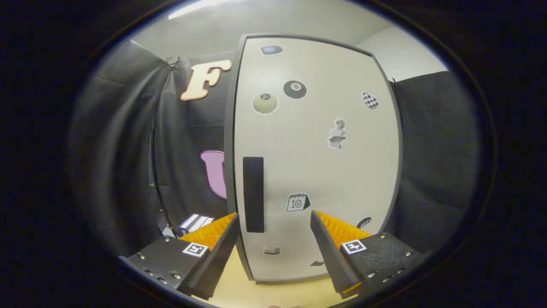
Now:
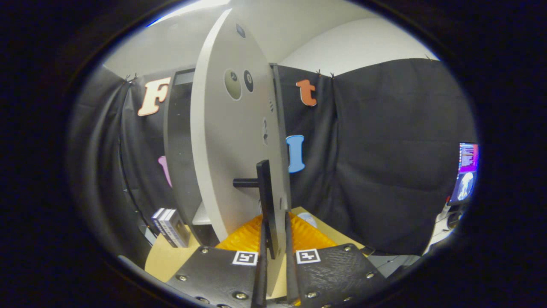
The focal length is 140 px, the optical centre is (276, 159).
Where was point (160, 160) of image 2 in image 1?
[202, 155]
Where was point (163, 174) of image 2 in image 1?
[205, 172]
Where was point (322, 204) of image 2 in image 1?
hidden
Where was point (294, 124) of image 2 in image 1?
hidden
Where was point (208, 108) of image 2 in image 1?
moved
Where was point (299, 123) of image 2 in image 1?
hidden
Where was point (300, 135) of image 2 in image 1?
hidden
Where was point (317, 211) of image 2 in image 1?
hidden
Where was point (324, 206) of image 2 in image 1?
hidden
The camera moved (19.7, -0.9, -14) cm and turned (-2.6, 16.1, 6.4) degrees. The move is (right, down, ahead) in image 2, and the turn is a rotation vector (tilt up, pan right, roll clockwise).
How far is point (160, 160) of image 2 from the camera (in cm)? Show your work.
Match in image 1: (202, 155)
Lens distortion: too large to triangulate
Depth by eye: about 66.4 cm
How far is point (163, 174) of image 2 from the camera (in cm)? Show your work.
Match in image 1: (205, 172)
Lens distortion: too large to triangulate
Depth by eye: about 67.9 cm
